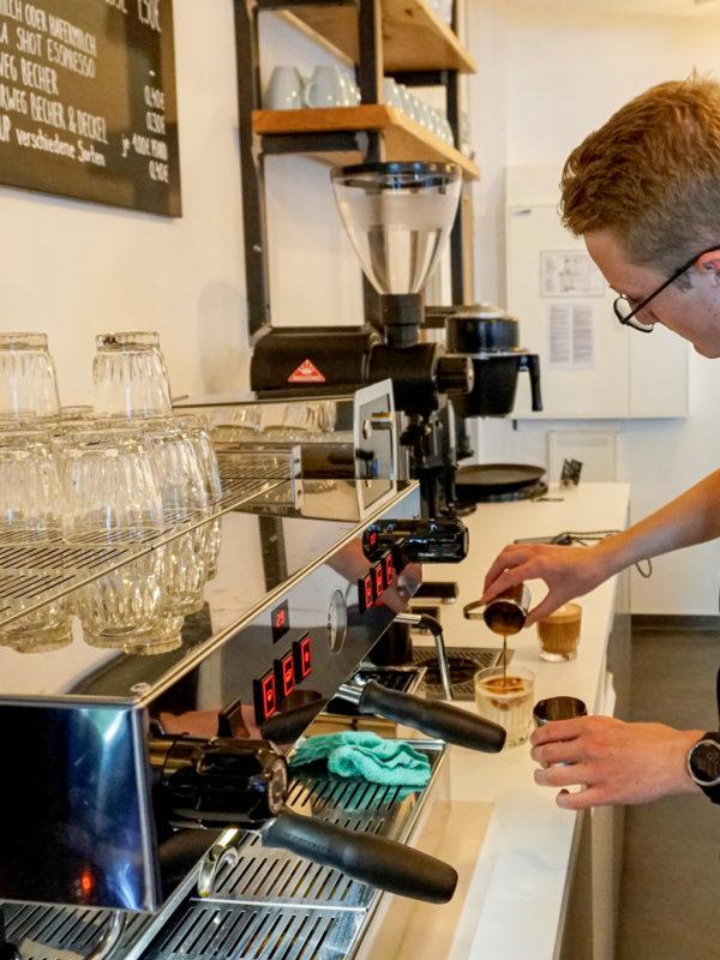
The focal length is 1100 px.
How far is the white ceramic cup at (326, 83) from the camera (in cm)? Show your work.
Edges: (324, 65), (324, 108)
True size ≈ 8.7 cm
Size in the image = 108 - 65 = 43 px
Distance = focal length * true size / size in the image = 1100 * 8.7 / 43 = 222.6 cm
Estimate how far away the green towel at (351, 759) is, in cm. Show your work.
Edges: (293, 747), (431, 773)
True size ≈ 16.6 cm
Size in the image = sqrt((431 - 293)^2 + (773 - 747)^2) = 140 px
Distance = focal length * true size / size in the image = 1100 * 16.6 / 140 = 130.4 cm
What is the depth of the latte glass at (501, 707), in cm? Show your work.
Edges: (506, 668), (507, 748)
True size ≈ 11.6 cm
Size in the image = sqrt((507 - 506)^2 + (748 - 668)^2) = 80 px
Distance = focal length * true size / size in the image = 1100 * 11.6 / 80 = 159.5 cm
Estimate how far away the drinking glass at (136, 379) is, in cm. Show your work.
Edges: (132, 331), (132, 417)
True size ≈ 10.6 cm
Size in the image = 417 - 331 = 86 px
Distance = focal length * true size / size in the image = 1100 * 10.6 / 86 = 135.6 cm
